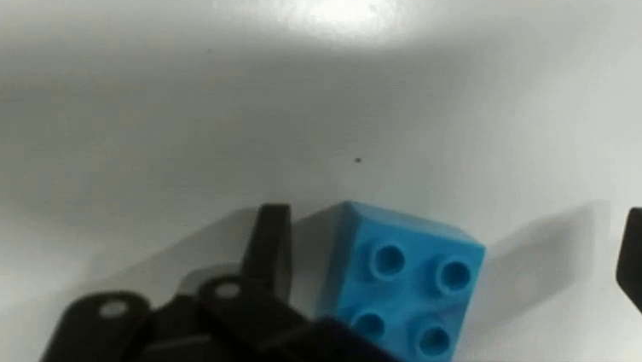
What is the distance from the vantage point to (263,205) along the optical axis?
0.154 metres

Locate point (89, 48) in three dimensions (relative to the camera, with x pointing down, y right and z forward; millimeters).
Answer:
(-31, -54, 149)

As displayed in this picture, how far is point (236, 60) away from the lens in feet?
0.503

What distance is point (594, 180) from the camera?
169 millimetres

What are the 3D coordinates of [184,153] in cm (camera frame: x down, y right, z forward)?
(-0.7, -3.3, 15.5)

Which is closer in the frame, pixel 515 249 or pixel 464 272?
pixel 464 272

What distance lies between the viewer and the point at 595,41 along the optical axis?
0.535 feet

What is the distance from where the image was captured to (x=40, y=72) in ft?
0.488

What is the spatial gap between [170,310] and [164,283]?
4.4cm

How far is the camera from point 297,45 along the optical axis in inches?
6.08

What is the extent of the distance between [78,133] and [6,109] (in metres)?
0.017

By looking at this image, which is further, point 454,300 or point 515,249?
point 515,249

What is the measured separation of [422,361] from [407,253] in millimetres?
28

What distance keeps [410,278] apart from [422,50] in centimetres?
5.7

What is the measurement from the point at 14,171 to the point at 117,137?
0.025 meters

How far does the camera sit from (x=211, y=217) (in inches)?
6.24

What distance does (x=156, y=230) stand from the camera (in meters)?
0.157

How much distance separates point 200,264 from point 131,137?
36 mm

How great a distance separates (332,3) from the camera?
0.505 ft

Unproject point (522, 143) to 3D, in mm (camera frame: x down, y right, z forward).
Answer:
(-10, 54, 165)
